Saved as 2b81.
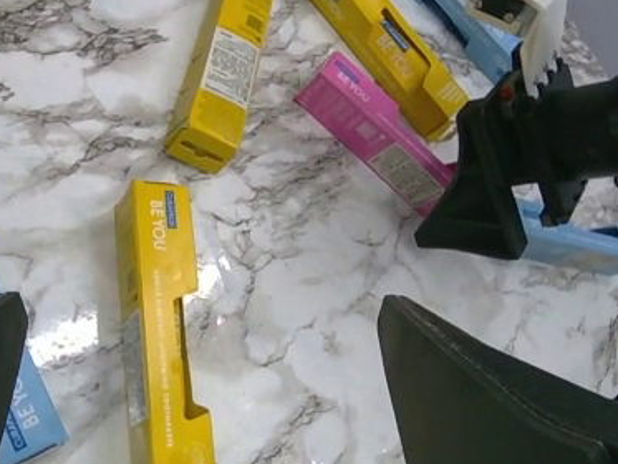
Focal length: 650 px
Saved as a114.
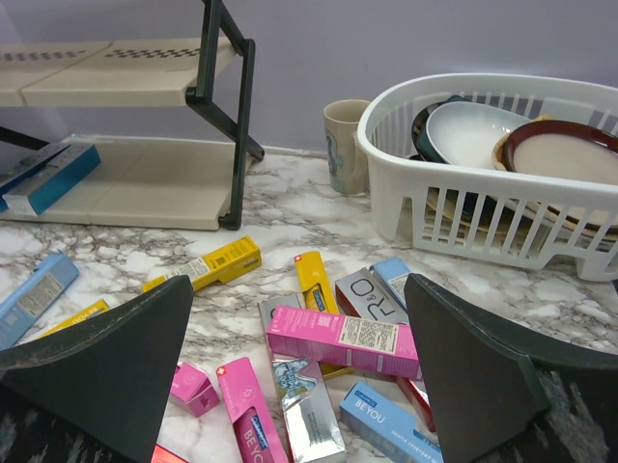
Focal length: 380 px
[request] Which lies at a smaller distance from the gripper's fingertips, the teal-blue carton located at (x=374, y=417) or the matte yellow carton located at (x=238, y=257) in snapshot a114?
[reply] the teal-blue carton
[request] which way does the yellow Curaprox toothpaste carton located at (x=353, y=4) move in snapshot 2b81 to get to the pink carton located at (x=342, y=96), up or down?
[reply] down
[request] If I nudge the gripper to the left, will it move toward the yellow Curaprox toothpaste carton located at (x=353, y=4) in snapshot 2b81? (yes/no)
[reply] no
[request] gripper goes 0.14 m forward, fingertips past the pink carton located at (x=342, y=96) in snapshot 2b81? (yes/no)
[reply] no
